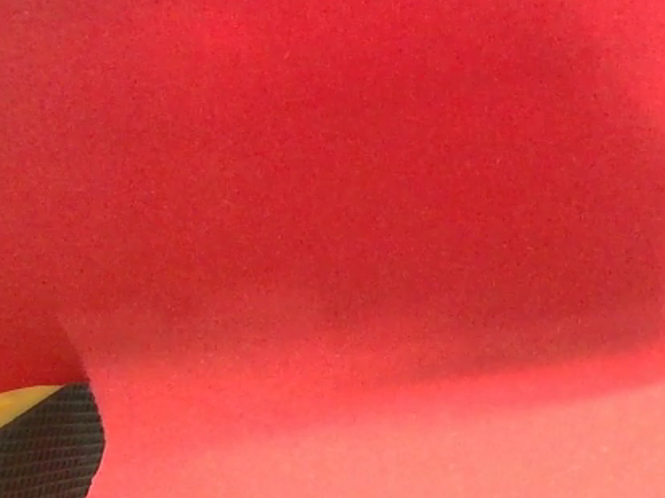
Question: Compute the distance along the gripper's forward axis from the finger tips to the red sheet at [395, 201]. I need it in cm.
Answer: 0.9 cm

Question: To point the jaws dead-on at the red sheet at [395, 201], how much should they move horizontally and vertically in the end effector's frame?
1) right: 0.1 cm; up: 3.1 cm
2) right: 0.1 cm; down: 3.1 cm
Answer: 1)

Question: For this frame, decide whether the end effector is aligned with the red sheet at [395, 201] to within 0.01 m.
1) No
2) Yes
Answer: 1)

